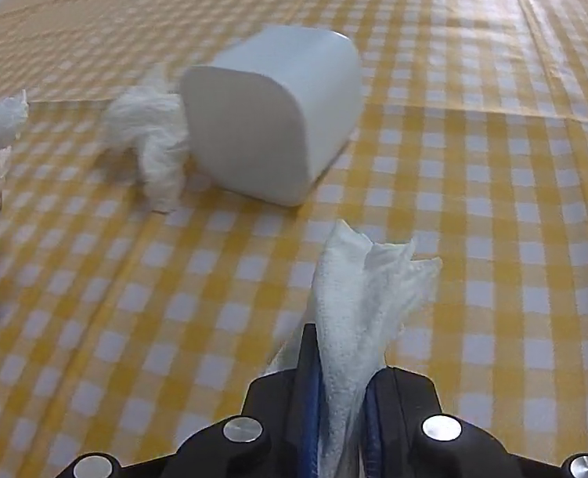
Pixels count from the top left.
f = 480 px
white paper towel position in the image = (x=364, y=305)
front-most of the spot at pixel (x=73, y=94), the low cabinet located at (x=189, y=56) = Not found.
more distant of the spot at pixel (x=183, y=436) / the crumpled white plastic wad located at (x=149, y=141) = crumpled white plastic wad located at (x=149, y=141)
